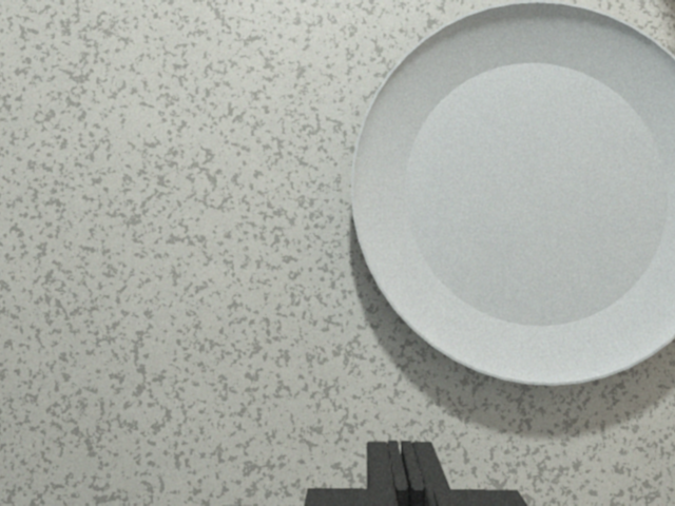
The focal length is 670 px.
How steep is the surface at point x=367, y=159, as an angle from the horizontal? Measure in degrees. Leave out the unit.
28
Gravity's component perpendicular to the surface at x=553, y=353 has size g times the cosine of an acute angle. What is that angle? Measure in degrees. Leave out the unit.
22
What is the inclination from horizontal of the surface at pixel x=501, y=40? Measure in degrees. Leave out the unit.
21
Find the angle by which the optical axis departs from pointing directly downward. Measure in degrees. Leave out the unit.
5
